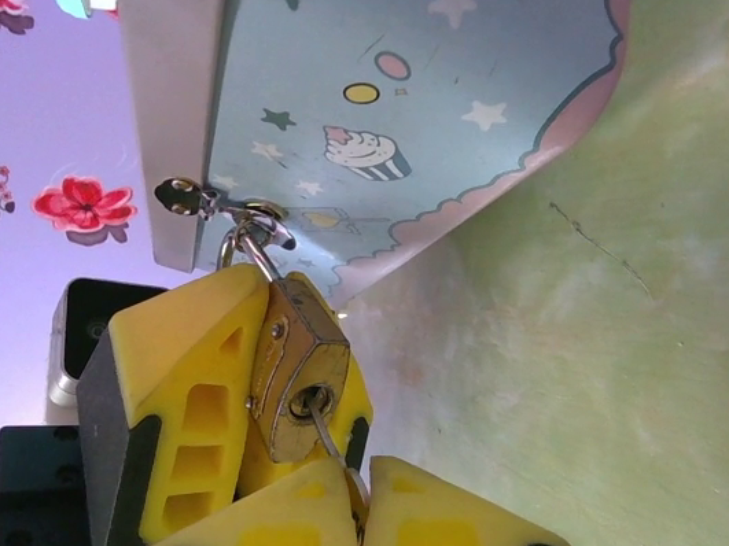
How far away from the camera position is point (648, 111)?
120 millimetres

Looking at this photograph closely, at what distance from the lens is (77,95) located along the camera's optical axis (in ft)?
2.213

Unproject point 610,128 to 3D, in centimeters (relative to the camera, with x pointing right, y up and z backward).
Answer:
(6.0, 3.5, -13.1)

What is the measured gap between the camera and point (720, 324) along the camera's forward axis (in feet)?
0.342

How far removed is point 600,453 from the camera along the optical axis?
5.25 inches

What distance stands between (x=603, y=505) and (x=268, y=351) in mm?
92

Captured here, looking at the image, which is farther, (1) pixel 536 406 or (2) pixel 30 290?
(2) pixel 30 290

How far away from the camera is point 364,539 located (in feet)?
0.214

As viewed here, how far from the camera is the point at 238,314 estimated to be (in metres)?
0.109

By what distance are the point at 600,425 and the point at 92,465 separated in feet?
0.396

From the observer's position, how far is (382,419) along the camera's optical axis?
0.915ft

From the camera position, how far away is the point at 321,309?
10.8 centimetres

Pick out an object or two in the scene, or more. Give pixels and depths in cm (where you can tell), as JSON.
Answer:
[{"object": "padlock", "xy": [295, 353], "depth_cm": 10.0}, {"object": "blue tin", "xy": [453, 114]}, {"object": "key", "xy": [332, 447], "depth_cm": 9.8}]

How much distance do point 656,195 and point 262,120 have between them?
0.086 meters

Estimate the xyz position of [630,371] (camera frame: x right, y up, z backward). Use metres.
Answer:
(0.062, -0.023, -0.125)

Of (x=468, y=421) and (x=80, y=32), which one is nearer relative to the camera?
(x=468, y=421)

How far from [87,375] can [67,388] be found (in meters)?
0.049

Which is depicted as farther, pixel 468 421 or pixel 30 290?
pixel 30 290
